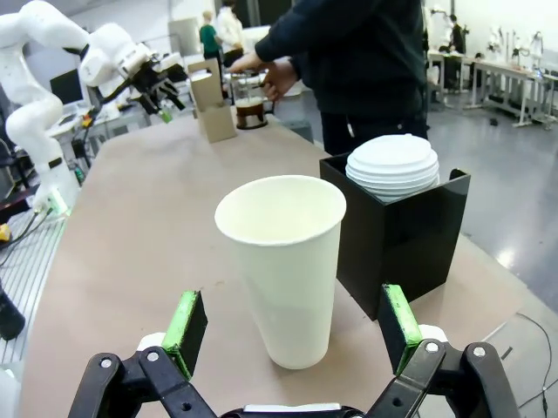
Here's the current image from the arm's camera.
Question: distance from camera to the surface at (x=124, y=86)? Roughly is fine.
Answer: The surface at (x=124, y=86) sits about 70 cm away.

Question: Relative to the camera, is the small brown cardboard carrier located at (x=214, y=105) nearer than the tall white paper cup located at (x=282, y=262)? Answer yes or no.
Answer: No.

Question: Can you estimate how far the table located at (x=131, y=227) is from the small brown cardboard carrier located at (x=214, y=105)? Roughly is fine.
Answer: 52 cm or so.

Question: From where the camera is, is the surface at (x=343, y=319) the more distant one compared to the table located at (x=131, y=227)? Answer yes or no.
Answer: No.

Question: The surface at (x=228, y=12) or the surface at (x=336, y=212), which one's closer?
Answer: The surface at (x=336, y=212) sits closer.

